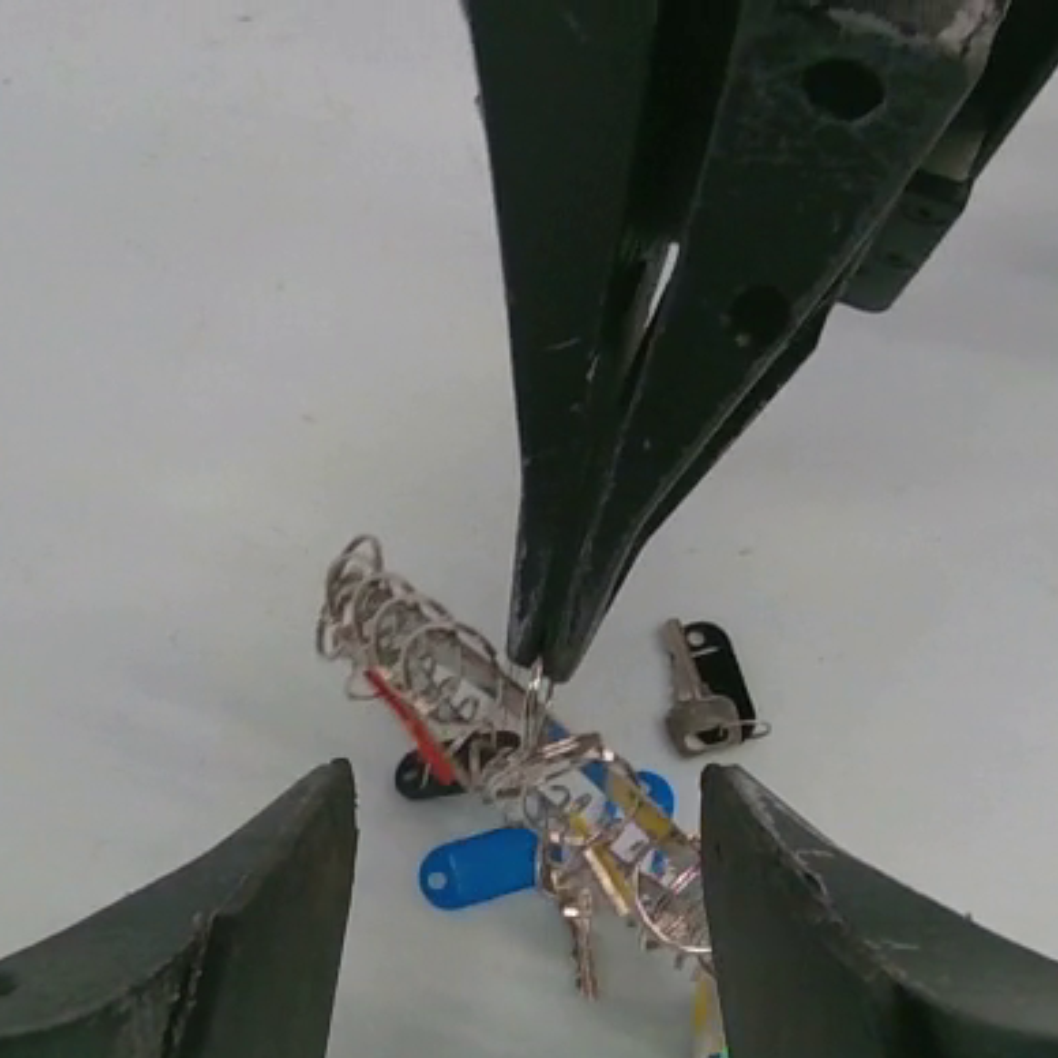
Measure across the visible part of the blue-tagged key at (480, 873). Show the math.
True span ≈ 2.2 cm
Opposite edges: (469, 835), (489, 900)
Apparent span = √((489 - 469)² + (900 - 835)²) = 68 px
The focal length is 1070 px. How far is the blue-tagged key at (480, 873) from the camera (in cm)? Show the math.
Distance = focal length × true span / apparent span = 1070 × 2.2 / 68 = 34.6 cm
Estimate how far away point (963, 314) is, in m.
0.444
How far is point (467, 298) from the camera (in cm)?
46.9
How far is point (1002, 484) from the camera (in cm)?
40.7
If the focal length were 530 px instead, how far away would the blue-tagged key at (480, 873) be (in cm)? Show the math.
Distance = focal length × true span / apparent span = 530 × 2.2 / 68 = 17.1 cm
